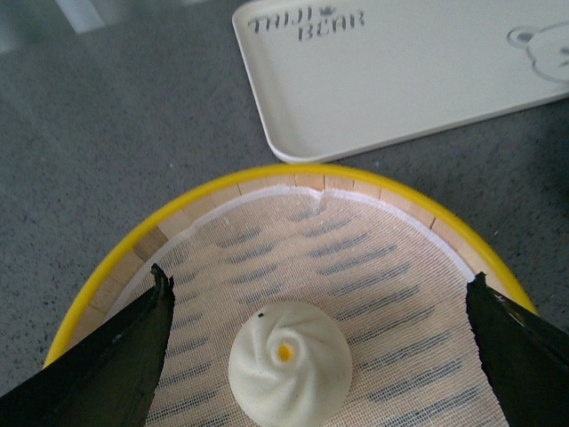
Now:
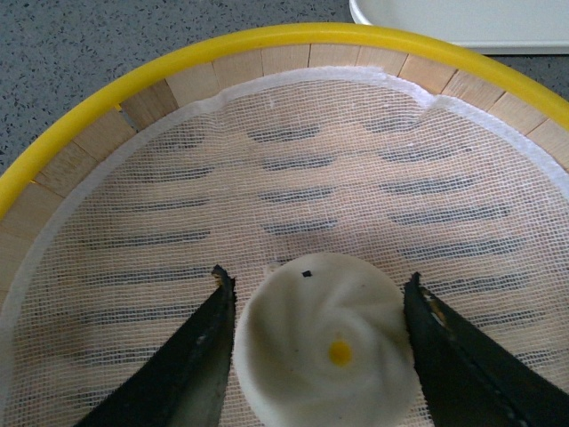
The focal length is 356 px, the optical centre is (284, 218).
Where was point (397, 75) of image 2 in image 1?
[295, 185]
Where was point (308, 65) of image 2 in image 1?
[241, 194]
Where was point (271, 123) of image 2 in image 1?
[230, 233]
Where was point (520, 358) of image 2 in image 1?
[426, 340]
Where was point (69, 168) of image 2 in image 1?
[108, 293]
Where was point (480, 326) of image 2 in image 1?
[394, 327]
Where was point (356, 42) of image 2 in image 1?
[264, 175]
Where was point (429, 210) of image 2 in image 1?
[343, 260]
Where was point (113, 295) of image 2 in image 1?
hidden
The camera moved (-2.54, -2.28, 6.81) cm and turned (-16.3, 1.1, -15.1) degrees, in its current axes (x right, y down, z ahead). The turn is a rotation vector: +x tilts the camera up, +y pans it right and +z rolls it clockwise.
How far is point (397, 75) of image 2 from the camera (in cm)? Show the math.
In image 1: (295, 185)
Lens distortion: small
Without the rotation = (295, 185) rotated by (16.3, -1.1, 15.1) degrees = (311, 82)
Shift in x = 311 - 397 = -86 px
Pixels from centre = 311 - 284 = 27 px
Depth = (focal length × move right - pixels from centre × move ahead) / shift = (356 × (-2.54) - 27 × 6.81) / (-86) = (-904.24 - 183.87) / (-86) = -1088.11 / (-86) = 12.7 cm
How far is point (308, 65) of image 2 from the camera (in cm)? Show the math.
In image 1: (241, 194)
Lens distortion: small
Without the rotation = (241, 194) rotated by (16.3, -1.1, 15.1) degrees = (253, 76)
Shift in x = 253 - 308 = -55 px
Pixels from centre = 253 - 284 = -31 px
Depth = (focal length × move right - pixels from centre × move ahead) / shift = (356 × (-2.54) - (-31) × 6.81) / (-55) = (-904.24 - (-211.11)) / (-55) = -693.13 / (-55) = 12.6 cm
